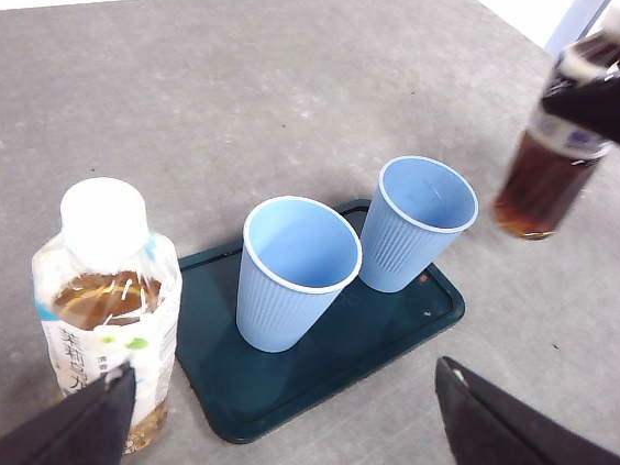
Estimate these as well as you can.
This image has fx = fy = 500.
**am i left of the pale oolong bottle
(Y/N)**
N

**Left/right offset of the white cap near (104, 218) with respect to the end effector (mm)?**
Left: 71 mm

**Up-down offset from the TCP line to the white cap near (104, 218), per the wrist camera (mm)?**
Up: 17 mm

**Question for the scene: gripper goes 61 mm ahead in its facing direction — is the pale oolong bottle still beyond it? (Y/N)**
Y

